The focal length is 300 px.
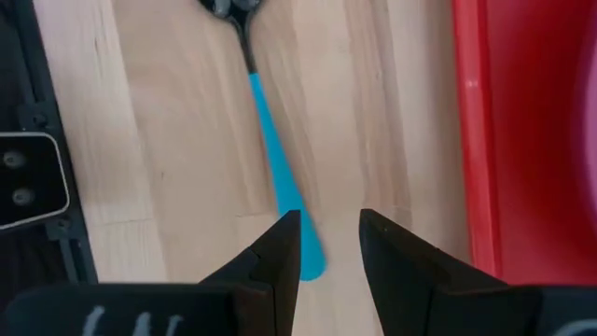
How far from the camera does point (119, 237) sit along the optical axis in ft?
0.574

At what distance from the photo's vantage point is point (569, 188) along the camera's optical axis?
14.4 centimetres

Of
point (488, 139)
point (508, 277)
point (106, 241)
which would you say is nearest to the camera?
point (488, 139)

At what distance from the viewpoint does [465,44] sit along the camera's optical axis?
124mm

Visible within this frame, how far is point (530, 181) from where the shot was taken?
14.5 cm

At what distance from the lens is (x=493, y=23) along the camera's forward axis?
13.9 centimetres

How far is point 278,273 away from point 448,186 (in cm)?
12.0

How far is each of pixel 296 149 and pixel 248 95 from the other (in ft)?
0.122

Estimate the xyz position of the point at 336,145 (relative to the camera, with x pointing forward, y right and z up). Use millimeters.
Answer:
(155, 19, 13)

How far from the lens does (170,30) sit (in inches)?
6.15

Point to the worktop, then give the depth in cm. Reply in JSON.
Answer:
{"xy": [159, 140], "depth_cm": 16.4}

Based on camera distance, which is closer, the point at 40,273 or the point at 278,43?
the point at 278,43

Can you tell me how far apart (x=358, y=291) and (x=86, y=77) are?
0.622ft

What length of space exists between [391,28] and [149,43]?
12.4 cm

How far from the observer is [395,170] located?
153mm

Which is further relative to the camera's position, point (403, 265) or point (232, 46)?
point (232, 46)

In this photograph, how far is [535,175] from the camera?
0.145 metres

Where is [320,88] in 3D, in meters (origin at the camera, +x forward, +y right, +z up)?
(0.152, 0.010, 0.041)

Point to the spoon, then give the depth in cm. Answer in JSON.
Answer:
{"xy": [271, 154], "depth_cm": 15.9}
